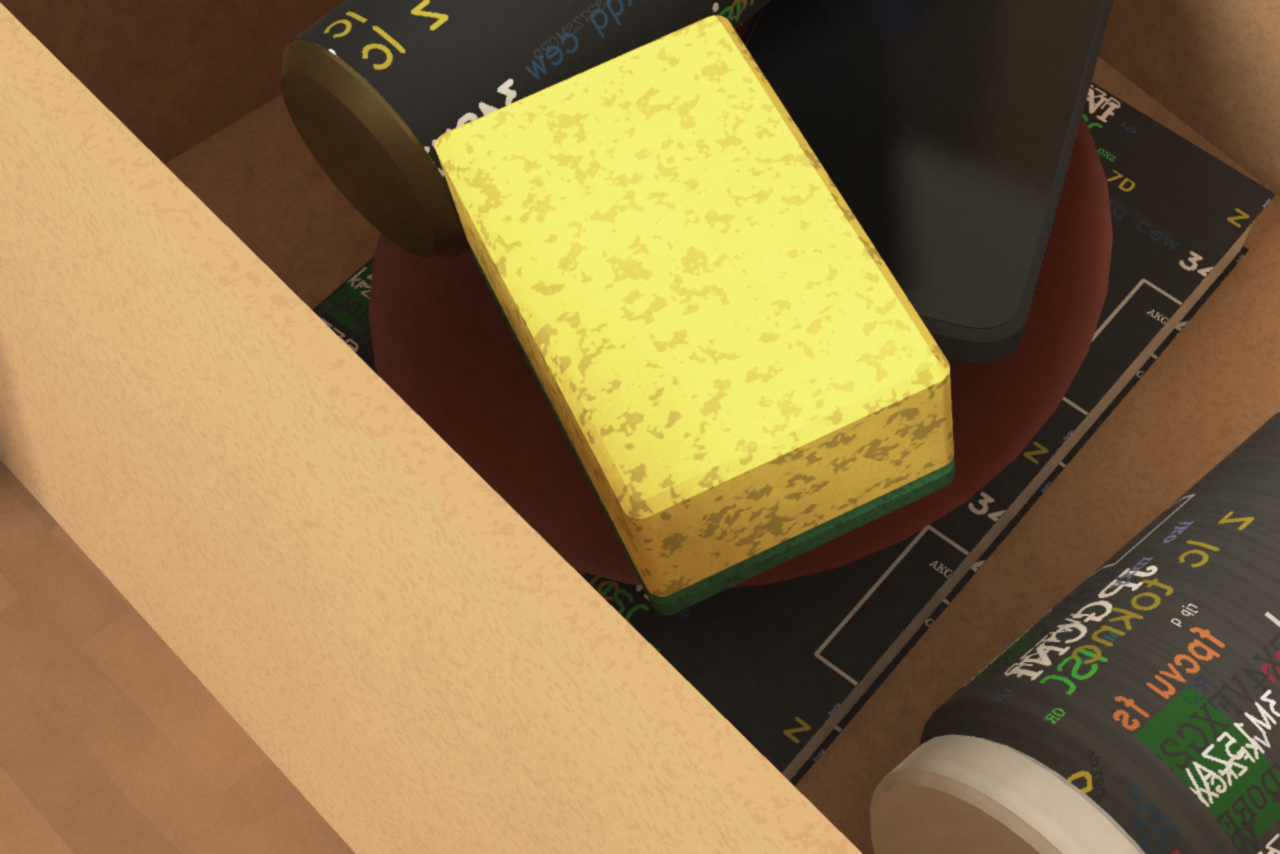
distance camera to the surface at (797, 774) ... 49 centimeters
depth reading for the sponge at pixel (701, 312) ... 38 centimeters
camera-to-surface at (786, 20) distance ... 50 centimeters
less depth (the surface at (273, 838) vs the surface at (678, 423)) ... the surface at (678, 423)
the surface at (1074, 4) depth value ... 51 centimeters
